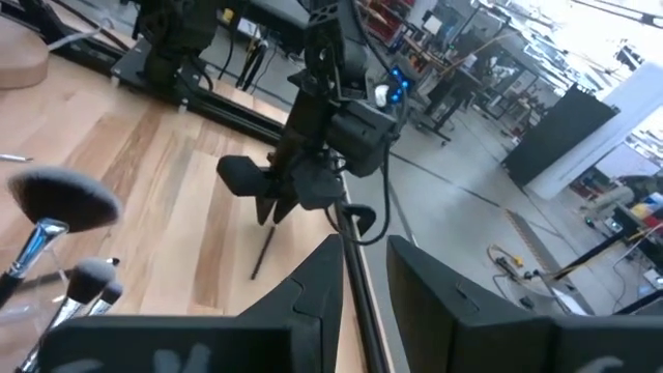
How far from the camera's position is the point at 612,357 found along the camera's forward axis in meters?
0.04

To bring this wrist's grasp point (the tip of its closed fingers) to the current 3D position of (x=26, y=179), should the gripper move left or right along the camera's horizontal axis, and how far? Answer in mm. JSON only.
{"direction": "left", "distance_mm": 209}

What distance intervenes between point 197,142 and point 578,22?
566.9 centimetres

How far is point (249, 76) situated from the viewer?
1.45 meters

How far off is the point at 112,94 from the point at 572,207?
6.11m

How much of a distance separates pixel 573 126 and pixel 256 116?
542.2 cm

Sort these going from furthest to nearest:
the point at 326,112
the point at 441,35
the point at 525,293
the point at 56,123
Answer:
1. the point at 441,35
2. the point at 525,293
3. the point at 56,123
4. the point at 326,112

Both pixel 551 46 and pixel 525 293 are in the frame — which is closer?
pixel 525 293

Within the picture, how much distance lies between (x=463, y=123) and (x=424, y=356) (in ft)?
18.87

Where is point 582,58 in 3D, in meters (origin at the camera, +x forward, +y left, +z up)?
(4.542, -3.412, 1.772)

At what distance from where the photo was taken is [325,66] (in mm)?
370

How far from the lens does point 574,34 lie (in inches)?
177.62

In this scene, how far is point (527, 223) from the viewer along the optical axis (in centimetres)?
430.7

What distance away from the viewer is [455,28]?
14.779 feet

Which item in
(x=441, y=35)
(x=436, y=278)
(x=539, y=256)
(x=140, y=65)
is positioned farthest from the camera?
(x=441, y=35)

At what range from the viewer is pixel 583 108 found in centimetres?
461.9

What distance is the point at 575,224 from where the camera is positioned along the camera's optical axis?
5.24 meters

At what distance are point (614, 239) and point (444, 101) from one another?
2.66m

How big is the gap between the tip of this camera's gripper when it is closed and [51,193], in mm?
233

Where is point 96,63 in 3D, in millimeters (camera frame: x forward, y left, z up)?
(535, 379, 200)

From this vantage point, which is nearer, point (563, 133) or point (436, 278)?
point (436, 278)

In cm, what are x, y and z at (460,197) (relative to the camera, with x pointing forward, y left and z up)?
(367.4, -139.8, -9.9)

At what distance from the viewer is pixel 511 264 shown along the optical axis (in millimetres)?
3090

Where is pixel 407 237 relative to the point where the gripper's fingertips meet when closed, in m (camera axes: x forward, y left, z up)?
(2.352, -0.537, -0.343)

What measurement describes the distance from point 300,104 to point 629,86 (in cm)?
571.1

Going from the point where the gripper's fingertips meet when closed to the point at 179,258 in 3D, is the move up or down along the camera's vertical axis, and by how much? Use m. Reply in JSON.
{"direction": "down", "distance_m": 0.062}
